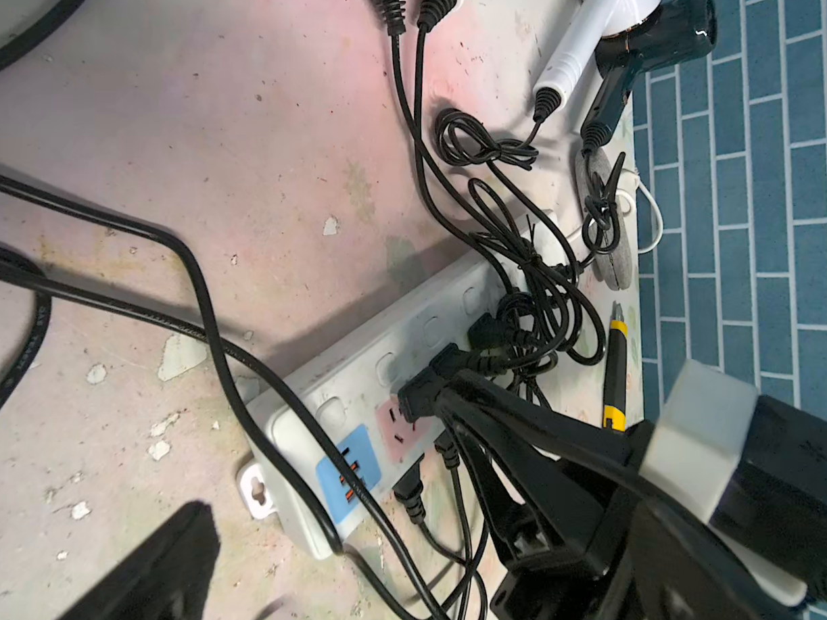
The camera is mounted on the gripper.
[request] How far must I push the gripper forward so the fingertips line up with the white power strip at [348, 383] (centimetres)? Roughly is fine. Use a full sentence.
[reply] The forward distance from the fingertips along the gripper's pointing direction to the white power strip at [348, 383] is 11 centimetres.
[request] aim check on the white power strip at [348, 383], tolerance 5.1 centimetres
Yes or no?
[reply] No.
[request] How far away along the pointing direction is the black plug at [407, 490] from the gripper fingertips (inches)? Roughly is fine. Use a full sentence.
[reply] Projected onto the approach axis, the distance from the fingertips to the black plug at [407, 490] comes to 5 inches.
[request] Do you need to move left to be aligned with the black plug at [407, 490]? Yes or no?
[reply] Yes.
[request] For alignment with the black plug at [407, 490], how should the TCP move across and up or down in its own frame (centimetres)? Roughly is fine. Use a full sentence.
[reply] The sideways and vertical offset from the gripper's axis to the black plug at [407, 490] is 1 centimetre to the left and 16 centimetres down.
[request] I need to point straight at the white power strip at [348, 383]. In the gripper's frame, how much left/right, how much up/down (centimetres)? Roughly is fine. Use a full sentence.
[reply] The in-plane displacement from the gripper axis to the white power strip at [348, 383] amounts to 4 centimetres to the left and 7 centimetres down.
